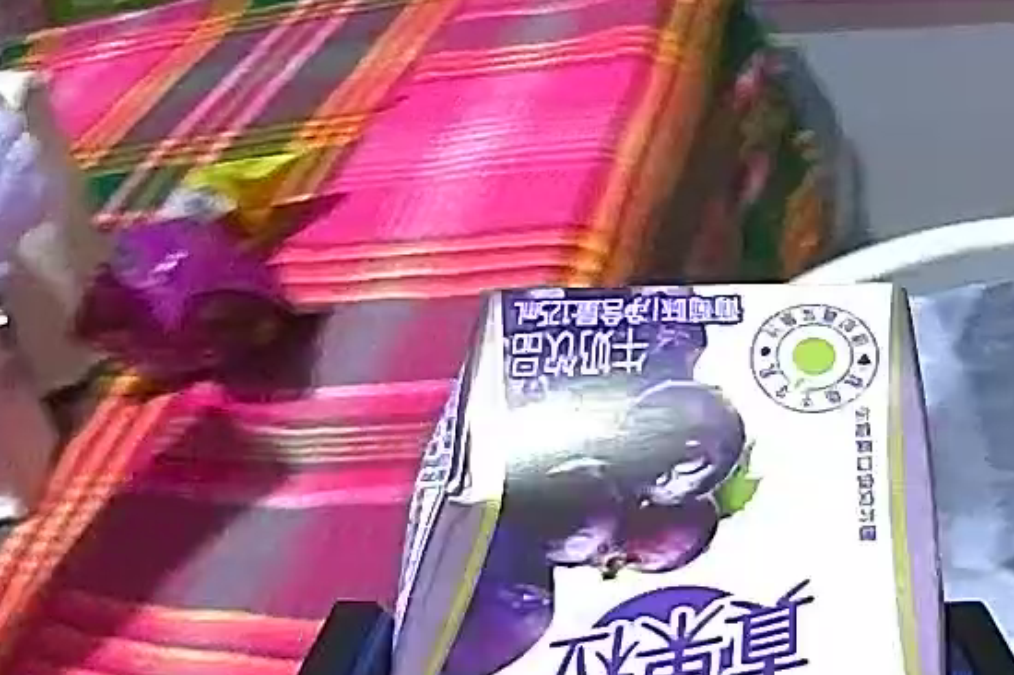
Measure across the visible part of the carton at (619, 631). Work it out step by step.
Real size ~ 5.2 cm
Endpoints: (399, 631), (939, 631)
Size in the image = 939 - 399 = 540 px
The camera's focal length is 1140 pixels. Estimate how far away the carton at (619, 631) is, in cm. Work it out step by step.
Depth = focal length * real size / size in the image = 1140 * 5.2 / 540 = 11.0 cm
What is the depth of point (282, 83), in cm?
46.6
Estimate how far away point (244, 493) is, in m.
0.262
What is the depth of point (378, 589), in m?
0.231
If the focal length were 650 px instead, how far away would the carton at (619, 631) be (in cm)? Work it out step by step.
Depth = focal length * real size / size in the image = 650 * 5.2 / 540 = 6.3 cm
